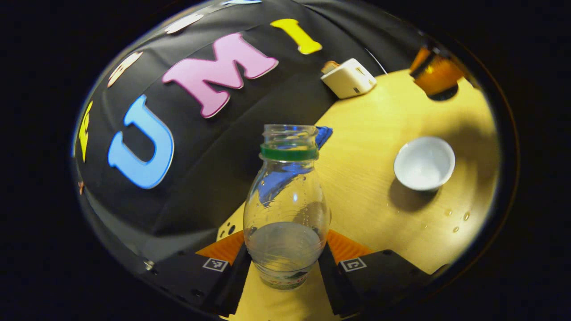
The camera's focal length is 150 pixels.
(1) Let me check the distance from the toaster at pixel column 348, row 78 to the bottle at pixel column 287, row 209.
Solution: The toaster at pixel column 348, row 78 and the bottle at pixel column 287, row 209 sit about 56.5 cm from each other.
(2) Identify the one closer to the camera: the table at pixel column 366, row 147 or the point at column 391, row 190.
Solution: Comparing the table at pixel column 366, row 147 with the point at column 391, row 190, the nearer to the camera is the point at column 391, row 190.
(3) From where the camera stands, is the toaster at pixel column 348, row 78 or the bottle at pixel column 287, row 209 closer?
Solution: Measured from the camera, the closer of the toaster at pixel column 348, row 78 and the bottle at pixel column 287, row 209 is the bottle.
(4) The point at column 355, row 191 and the point at column 203, row 222: which one is nearer to the camera?
Solution: Of the point at column 355, row 191 and the point at column 203, row 222, nearest the camera position is the point at column 355, row 191.
(5) Looking at this photo, is the point at column 322, row 159 or the point at column 196, row 195 farther from where the picture was taken?
Solution: Of the point at column 322, row 159 and the point at column 196, row 195, the more distant from the viewpoint is the point at column 196, row 195.
(6) What depth would a depth sensor at the camera report for the point at column 341, row 76?
Solution: The distance between the lens and the point at column 341, row 76 is 43.2 cm.
(7) Tell me how far into the scene the point at column 314, row 60 sits, measured from the camera.
Solution: The camera is separated from the point at column 314, row 60 by 47.2 cm.
